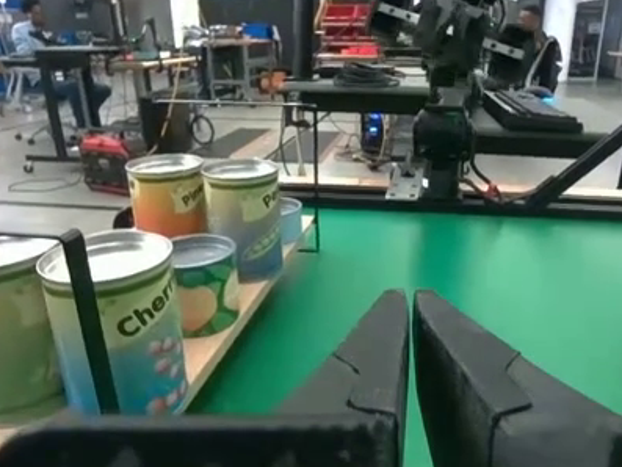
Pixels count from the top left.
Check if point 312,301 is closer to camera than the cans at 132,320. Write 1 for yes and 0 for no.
0
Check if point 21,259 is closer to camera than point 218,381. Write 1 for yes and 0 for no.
1
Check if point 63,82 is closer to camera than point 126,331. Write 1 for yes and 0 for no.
0
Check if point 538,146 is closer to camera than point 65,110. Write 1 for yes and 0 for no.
1
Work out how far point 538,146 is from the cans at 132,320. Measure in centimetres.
approx. 99.4 cm
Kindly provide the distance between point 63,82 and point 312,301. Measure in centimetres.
approx. 481.6 cm
